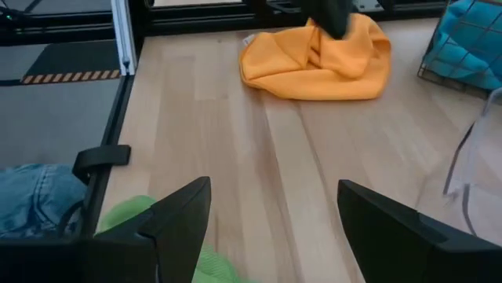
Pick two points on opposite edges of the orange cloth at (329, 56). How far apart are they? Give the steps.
Real span ≈ 23.7 cm
Opposite edges: (240, 56), (390, 56)
Span in pixels = 390 - 240 = 150 px
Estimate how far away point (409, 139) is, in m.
0.30
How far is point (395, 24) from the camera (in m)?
0.47
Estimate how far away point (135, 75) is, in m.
0.38
